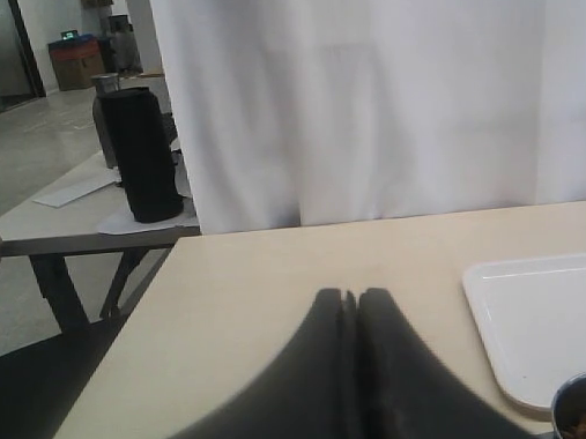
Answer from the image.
Length of the black cylinder located at 133,117 (longest side)?
A. 0.199 metres
B. 0.127 metres
C. 0.310 metres
A
For this image, determine the depth of the black cylinder located at 133,117.
A. 0.820 metres
B. 1.428 metres
A
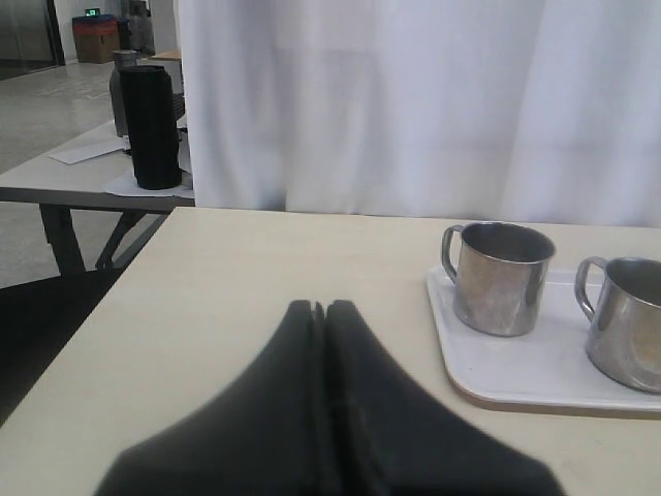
For this image, determine the depth of the handle located at 581,302.
A. 0.520 metres
B. 0.796 metres
A
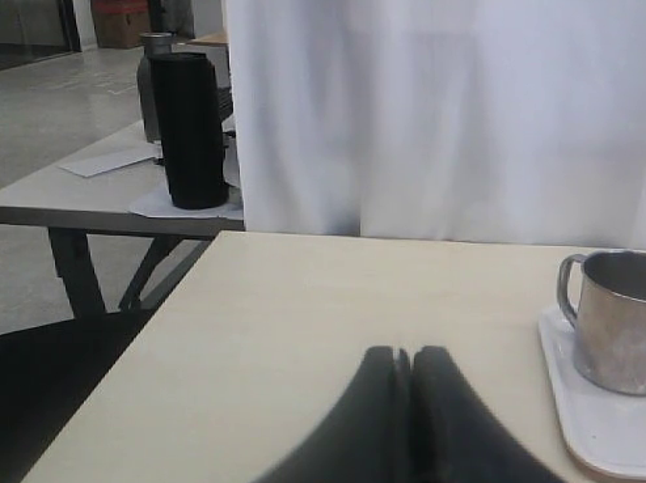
For this image, determine the depth of the mug located at 629,322.
A. 1.099 metres
B. 0.477 metres
C. 0.724 metres
D. 0.314 metres
B
